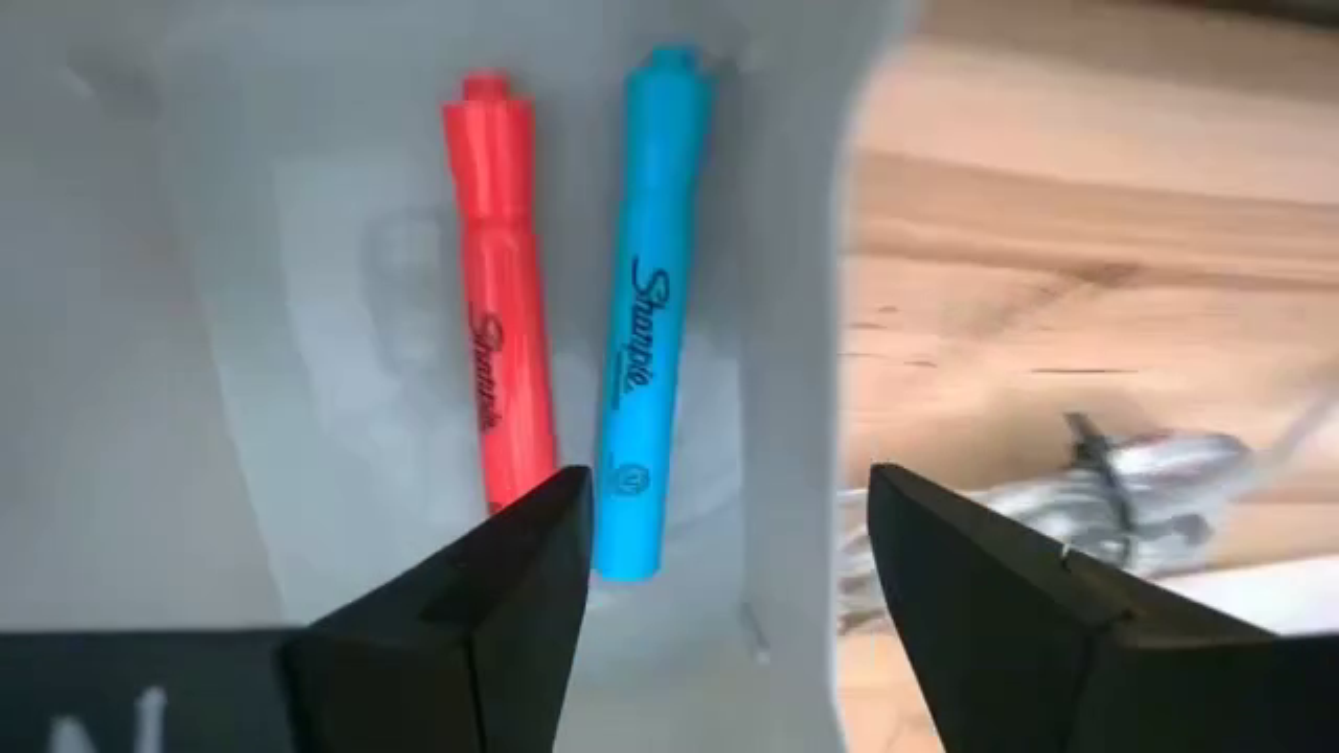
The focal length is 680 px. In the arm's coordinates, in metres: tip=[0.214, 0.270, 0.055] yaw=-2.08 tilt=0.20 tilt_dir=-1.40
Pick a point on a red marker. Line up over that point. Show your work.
Red marker: at (496, 314)
Spot straight below the gripper: (675, 402)
Error right in the image ≈ -0.041 m
Error up in the image ≈ 0.025 m
Image right, in the arm's axes = (cos(yaw), sin(yaw)) = (cos(-2.08), sin(-2.08)) = (-0.487, -0.873)
Image up, in the arm's axes = (-sin(yaw), cos(yaw)) = (0.873, -0.487)
Move = error right × image right + error up × image up = -0.041 × (-0.487, -0.873) + 0.025 × (0.873, -0.487) = (0.042, 0.024) m
Goal = tip + move = (0.214, 0.270) + (0.042, 0.024) = (0.256, 0.294) m
Length of the move = √(0.042² + 0.024²) = 0.048 m
Lined up to begin with (within 0.02 m)? 0.048 ≥ 0.02, so no
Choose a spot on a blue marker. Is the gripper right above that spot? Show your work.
Blue marker: at (647, 314)
Spot straight below the gripper: (675, 402)
Error right in the image ≈ -0.009 m
Error up in the image ≈ 0.025 m
Image right, in the arm's axes = (cos(yaw), sin(yaw)) = (cos(-2.08), sin(-2.08)) = (-0.487, -0.873)
Image up, in the arm's axes = (-sin(yaw), cos(yaw)) = (0.873, -0.487)
Move = error right × image right + error up × image up = -0.009 × (-0.487, -0.873) + 0.025 × (0.873, -0.487) = (0.026, -0.004) m
Goal = tip + move = (0.214, 0.270) + (0.026, -0.004) = (0.240, 0.266) m
Length of the move = √(0.026² + (-0.004)²) = 0.026 m
Lined up (within 0.02 m)? 0.026 ≥ 0.02, so no
